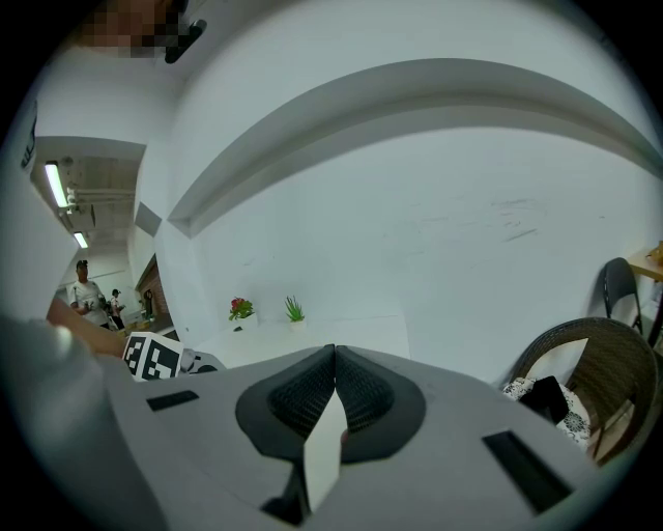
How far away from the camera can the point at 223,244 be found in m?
0.76

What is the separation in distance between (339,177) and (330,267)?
31.7cm

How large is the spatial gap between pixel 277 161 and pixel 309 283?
53.9cm

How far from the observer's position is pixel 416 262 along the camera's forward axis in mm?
459

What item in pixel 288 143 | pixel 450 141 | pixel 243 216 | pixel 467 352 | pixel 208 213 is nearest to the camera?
pixel 450 141

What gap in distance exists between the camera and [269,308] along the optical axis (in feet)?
2.29

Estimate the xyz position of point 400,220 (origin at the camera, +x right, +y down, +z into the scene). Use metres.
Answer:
(0.209, -0.147, 0.458)

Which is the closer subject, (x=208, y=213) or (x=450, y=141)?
(x=450, y=141)

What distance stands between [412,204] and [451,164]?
0.628ft

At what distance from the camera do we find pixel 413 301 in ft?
1.57

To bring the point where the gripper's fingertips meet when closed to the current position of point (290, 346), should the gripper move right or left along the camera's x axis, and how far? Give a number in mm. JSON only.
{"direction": "left", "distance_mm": 129}

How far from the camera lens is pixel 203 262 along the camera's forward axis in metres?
0.87

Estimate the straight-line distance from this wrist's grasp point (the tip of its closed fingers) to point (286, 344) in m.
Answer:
0.44

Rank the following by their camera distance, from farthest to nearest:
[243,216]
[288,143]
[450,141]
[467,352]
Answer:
1. [243,216]
2. [288,143]
3. [467,352]
4. [450,141]

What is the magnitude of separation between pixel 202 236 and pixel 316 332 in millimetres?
963

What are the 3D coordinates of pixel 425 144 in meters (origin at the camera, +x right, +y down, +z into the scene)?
(0.297, -0.397, 0.387)

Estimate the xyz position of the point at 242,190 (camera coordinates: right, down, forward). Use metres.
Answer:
(-0.444, -0.378, 0.661)

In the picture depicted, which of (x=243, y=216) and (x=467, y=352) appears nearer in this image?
(x=467, y=352)

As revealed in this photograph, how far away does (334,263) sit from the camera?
0.55m

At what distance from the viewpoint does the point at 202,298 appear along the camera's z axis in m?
0.93

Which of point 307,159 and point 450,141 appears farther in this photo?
point 307,159

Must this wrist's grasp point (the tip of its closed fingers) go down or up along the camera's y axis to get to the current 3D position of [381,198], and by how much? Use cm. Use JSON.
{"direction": "up", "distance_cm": 27.4}

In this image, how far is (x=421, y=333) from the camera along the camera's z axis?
18.99 inches

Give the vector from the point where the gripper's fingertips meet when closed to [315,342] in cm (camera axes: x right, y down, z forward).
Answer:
(-4.8, 17.8, 34.5)

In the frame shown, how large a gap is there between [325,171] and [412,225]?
35.5cm

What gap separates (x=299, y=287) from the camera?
2.030ft

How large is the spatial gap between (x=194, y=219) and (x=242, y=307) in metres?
0.81
